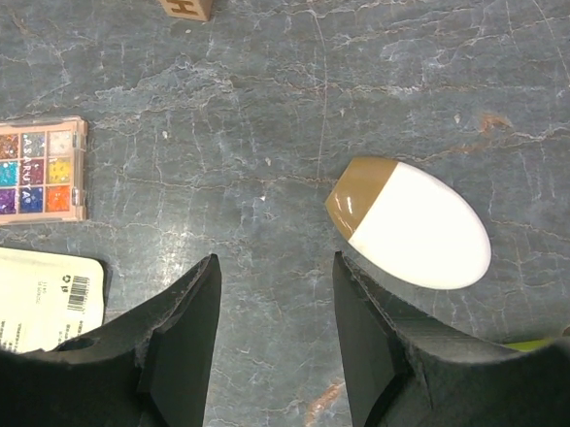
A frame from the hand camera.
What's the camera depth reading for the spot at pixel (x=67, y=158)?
Roughly 28.0 centimetres
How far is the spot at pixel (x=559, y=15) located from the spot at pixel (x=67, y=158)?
Roughly 33.5 centimetres
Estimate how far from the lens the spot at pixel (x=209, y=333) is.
Roughly 12.1 centimetres
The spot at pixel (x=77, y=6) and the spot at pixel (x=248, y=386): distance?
Roughly 28.9 centimetres
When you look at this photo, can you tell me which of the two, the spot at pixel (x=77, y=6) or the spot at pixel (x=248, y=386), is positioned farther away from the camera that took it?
The spot at pixel (x=77, y=6)
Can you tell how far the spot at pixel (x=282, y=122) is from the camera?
Roughly 27.6 centimetres
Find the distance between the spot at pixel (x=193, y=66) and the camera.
Roughly 28.6 centimetres
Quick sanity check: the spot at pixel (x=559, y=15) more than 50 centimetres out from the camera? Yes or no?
No
